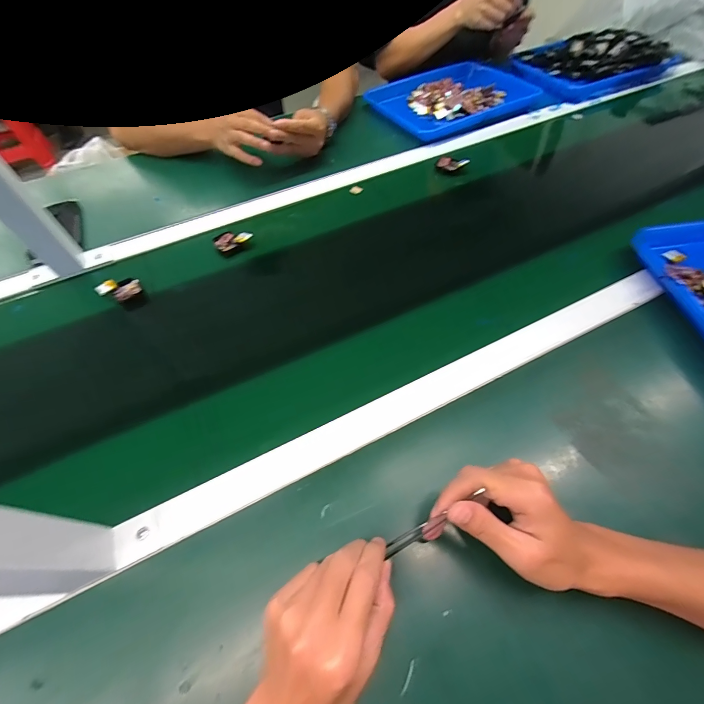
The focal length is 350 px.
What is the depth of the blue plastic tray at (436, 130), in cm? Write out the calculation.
Opposite edges: (363, 94), (544, 103)
Real span ≈ 41.3 cm
Apparent span = √((544 - 363)² + (103 - 94)²) = 181 px
Distance = focal length · real span / apparent span = 350 · 41.3 / 181 = 79.9 cm
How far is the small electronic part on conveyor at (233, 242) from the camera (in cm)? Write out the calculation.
Opposite edges: (215, 248), (251, 233)
Real span ≈ 6.3 cm
Apparent span = √((251 - 215)² + (248 - 233)²) = 39 px
Distance = focal length · real span / apparent span = 350 · 6.3 / 39 = 56.5 cm
